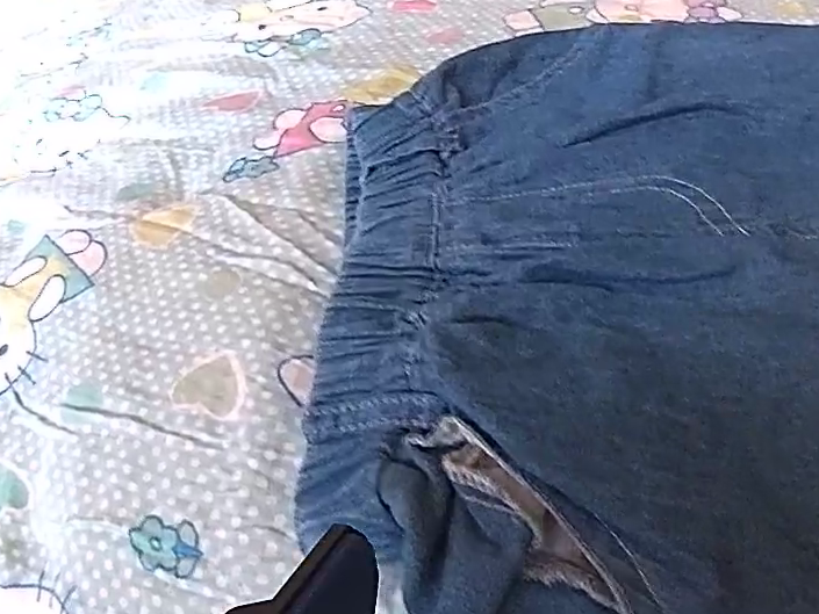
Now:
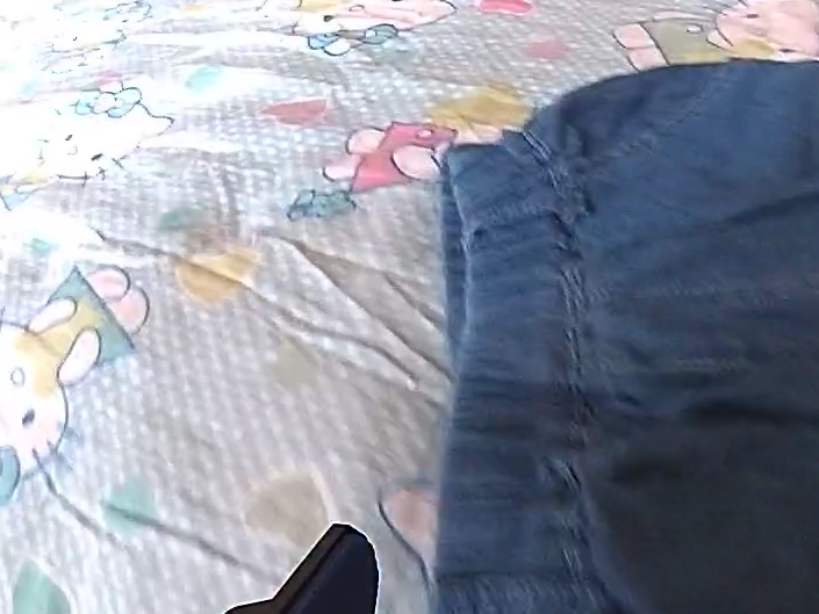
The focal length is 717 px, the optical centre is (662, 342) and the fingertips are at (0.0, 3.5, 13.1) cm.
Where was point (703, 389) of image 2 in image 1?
[538, 260]
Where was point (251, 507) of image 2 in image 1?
[178, 387]
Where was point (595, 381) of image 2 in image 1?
[450, 260]
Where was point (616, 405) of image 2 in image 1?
[466, 277]
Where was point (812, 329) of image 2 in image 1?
[639, 214]
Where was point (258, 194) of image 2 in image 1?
[200, 168]
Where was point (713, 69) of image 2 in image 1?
[577, 33]
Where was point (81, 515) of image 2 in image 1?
[42, 417]
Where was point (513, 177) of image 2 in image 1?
[402, 126]
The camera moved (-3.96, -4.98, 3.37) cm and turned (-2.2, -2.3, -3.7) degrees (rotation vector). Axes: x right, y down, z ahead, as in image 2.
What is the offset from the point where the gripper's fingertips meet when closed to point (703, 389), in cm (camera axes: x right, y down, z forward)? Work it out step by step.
Match in image 1: (538, 260)
Lens distortion: small
Without the rotation = (538, 260) rotated by (2.2, 2.3, 3.7) degrees = (573, 226)
Shift in y = 226 - 389 = -163 px
Pixels from centre = 226 - 342 = -116 px
Depth = (focal length * move down - pixels from centre * move ahead) / shift = (717 * (-4.98) - (-116) * 3.37) / (-163) = (-3570.66 - (-390.92)) / (-163) = -3179.74 / (-163) = 19.5 cm
Right of the camera = (x - centre x) * depth / focal length = (703 - 662) * 19.5 / 717 = 1.1 cm
Down from the camera = (y - centre y) * depth / focal length = (389 - 342) * 19.5 / 717 = 1.3 cm
From the fingertips = (right, down, depth) - fingertips = (1.1, 1.3, 19.5) - (0.0, 3.5, 13.1) = (1.1, -2.2, 6.4) cm
Would the fingertips close on that exact spot? no
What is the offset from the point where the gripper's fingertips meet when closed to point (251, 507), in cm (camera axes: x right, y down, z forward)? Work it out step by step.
Match in image 1: (178, 387)
Lens distortion: too large to triangulate
Estimated depth: about 17.6 cm
Right of the camera: about -11.7 cm
Down from the camera: about 4.7 cm
From the fingertips = (right, down, depth) - fingertips = (-11.7, 4.7, 17.6) - (0.0, 3.5, 13.1) = (-11.7, 1.2, 4.5) cm
Would the fingertips close on that exact spot? no
